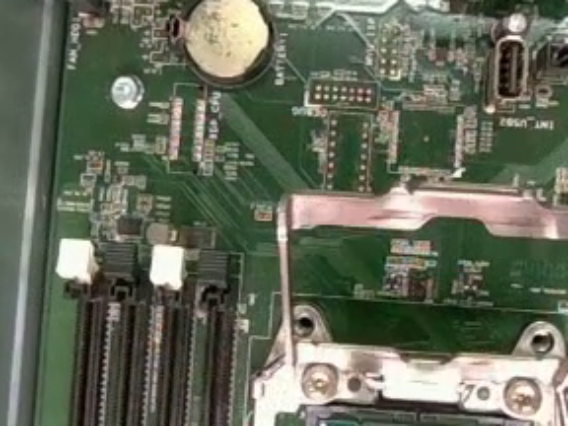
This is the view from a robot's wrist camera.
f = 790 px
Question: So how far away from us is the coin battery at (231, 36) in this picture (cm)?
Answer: approx. 18.2 cm

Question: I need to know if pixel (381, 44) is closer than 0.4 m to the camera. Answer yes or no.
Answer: yes

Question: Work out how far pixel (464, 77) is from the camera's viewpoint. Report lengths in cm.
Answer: approx. 18.3 cm

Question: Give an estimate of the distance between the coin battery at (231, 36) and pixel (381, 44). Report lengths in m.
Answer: approx. 0.035 m

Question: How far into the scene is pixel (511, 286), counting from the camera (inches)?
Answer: approx. 7.1 in

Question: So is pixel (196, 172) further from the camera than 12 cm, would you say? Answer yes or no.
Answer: yes

